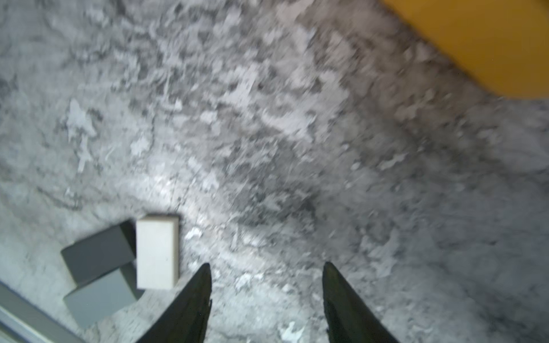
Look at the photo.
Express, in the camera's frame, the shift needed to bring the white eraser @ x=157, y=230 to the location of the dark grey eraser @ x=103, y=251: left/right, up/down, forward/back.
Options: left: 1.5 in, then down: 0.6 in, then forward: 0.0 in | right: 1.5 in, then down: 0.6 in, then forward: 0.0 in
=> left: 1.5 in, then down: 0.6 in, then forward: 0.0 in
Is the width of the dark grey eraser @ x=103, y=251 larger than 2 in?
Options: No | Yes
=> No
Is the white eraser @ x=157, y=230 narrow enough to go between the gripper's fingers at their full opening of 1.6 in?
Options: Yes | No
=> Yes
